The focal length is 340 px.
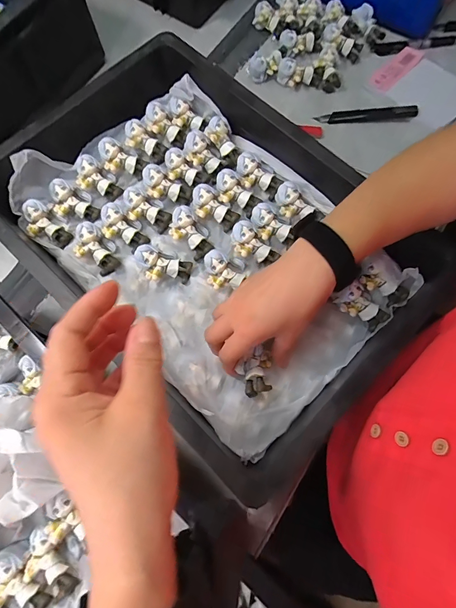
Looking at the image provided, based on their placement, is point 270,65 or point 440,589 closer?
point 440,589

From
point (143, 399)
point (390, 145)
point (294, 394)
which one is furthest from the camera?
point (390, 145)

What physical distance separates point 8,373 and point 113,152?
0.934 feet

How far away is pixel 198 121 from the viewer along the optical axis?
459 millimetres

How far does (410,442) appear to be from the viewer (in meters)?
0.24

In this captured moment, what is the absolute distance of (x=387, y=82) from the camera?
474 millimetres

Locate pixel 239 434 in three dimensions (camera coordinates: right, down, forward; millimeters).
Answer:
(12, 133, 339)

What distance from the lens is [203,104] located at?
0.46 m

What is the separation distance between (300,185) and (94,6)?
492mm

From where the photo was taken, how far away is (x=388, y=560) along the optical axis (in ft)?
0.71

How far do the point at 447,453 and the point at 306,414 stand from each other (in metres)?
0.13

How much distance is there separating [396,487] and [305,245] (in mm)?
198

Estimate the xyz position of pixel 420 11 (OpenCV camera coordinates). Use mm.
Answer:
(272, -410, 495)

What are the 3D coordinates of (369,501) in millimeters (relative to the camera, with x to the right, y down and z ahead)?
(111, 155, 254)

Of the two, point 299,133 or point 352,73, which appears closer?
point 299,133

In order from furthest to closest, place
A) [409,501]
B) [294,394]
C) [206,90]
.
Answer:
[206,90] → [294,394] → [409,501]

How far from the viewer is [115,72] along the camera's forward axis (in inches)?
16.79

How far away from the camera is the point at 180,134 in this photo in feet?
1.50

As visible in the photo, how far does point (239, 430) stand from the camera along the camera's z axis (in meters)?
0.34

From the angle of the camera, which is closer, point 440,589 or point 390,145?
point 440,589

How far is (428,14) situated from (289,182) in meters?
0.35

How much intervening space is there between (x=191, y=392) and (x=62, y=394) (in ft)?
0.66

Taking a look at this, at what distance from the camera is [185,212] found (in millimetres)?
403
